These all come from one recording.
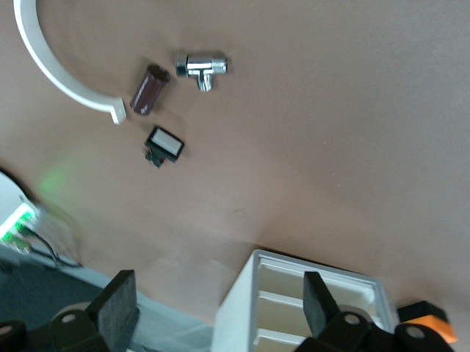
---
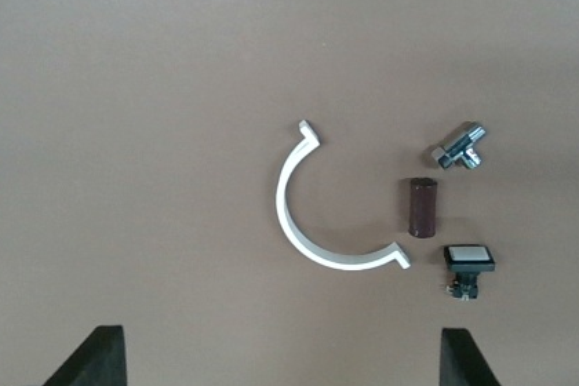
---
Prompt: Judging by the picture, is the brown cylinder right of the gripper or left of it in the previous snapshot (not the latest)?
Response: left

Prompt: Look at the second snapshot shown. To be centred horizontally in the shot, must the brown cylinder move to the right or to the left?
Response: left

